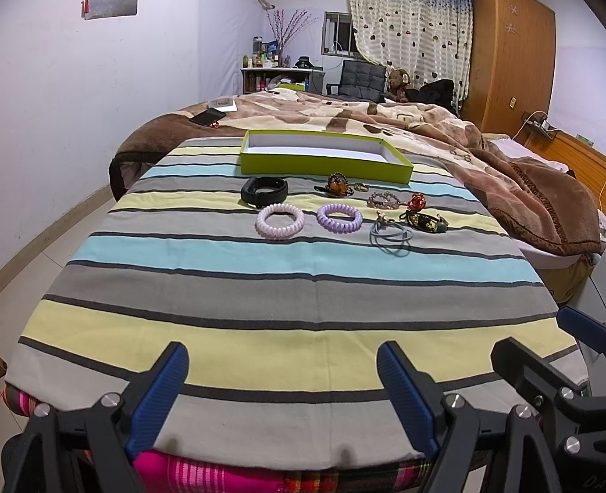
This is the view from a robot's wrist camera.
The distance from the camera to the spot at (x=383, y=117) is 118 cm.
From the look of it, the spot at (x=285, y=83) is 229 cm from the camera.
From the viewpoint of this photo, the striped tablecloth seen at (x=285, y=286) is 21 cm away.
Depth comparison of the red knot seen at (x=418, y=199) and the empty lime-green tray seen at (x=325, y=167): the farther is the empty lime-green tray.
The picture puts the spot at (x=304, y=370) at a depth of 16 cm.
